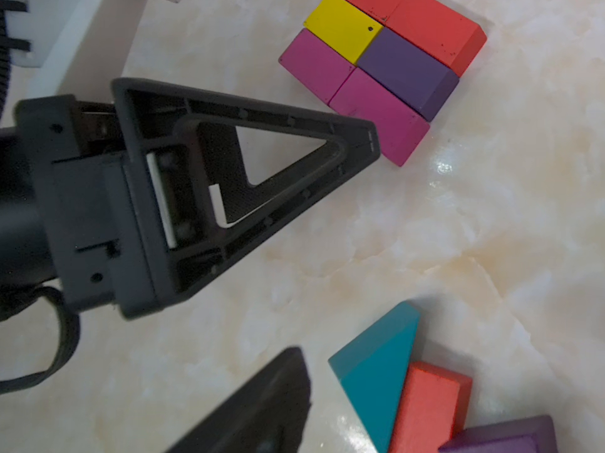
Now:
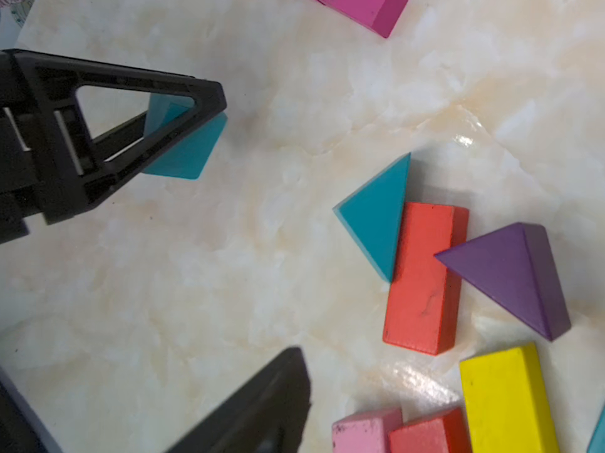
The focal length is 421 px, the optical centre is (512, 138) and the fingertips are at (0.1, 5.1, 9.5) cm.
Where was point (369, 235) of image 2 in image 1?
[365, 397]
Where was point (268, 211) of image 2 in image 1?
[250, 330]
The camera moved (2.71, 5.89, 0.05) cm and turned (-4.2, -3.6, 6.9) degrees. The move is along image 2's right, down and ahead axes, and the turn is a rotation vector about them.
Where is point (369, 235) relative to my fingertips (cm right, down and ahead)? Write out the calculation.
Same point in image 1: (365, 397)
Lens distortion: small
Corrected for the turn = (365, 397) rotated by (4.2, 3.6, -6.9) degrees = (428, 365)
Disparity in y = 365 - 235 = 130 px
Pixels from centre = 365 - 138 = 227 px
Depth = (focal length · move down - pixels from centre · move ahead) / disparity = (421 · 5.89 - 227 · 0.05) / 130 = (2479.69 - 11.35) / 130 = 2468.34 / 130 = 19.0 cm
Right of the camera ≈ -6.4 cm
Down from the camera ≈ 4.1 cm
From the fingertips = (right, down, depth) - fingertips = (-6.4, 4.1, 19.0) - (0.1, 5.1, 9.5) = (-6.5, -1.0, 9.5) cm
Is that point where the fingertips would close? no
